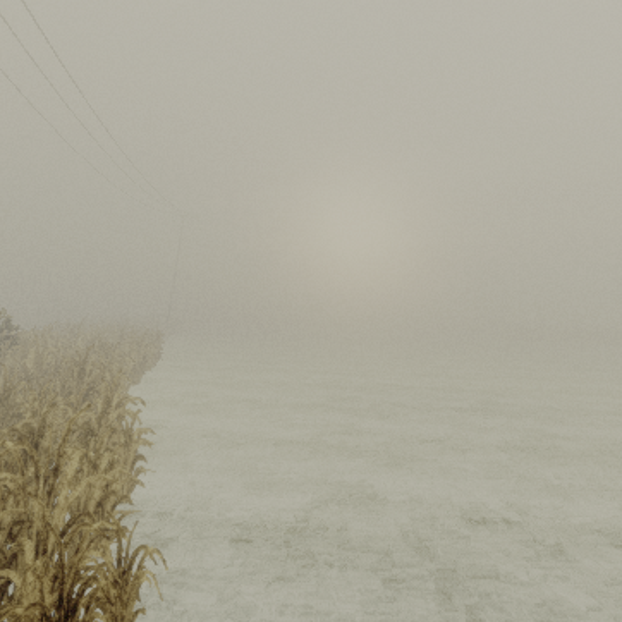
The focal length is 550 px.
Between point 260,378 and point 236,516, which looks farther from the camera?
point 260,378

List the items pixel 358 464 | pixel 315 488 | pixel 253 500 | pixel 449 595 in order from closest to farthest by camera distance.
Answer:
pixel 449 595, pixel 253 500, pixel 315 488, pixel 358 464

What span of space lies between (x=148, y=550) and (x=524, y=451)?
34.3ft

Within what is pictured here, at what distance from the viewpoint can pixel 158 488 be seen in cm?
1014

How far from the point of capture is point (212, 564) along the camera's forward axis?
7313 millimetres

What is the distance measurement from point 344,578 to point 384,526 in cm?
171

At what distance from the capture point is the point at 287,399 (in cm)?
1979

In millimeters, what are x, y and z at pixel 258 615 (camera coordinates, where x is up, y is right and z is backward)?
(-3047, -485, -6162)

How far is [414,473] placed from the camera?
11.2 meters

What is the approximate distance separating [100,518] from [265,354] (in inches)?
1290

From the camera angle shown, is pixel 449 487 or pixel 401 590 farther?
pixel 449 487

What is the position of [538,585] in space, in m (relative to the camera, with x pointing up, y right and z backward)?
(-3.18, 2.72, -6.78)

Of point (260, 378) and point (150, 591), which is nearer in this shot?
point (150, 591)

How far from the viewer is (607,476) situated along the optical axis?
1110cm

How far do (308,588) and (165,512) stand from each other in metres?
3.15

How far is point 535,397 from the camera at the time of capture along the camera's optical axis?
69.9 ft

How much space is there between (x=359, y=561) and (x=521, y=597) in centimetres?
196

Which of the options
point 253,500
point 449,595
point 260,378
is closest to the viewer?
point 449,595

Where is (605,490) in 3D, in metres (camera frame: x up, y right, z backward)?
(-3.26, 5.48, -10.26)

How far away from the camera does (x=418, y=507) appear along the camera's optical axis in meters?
9.32
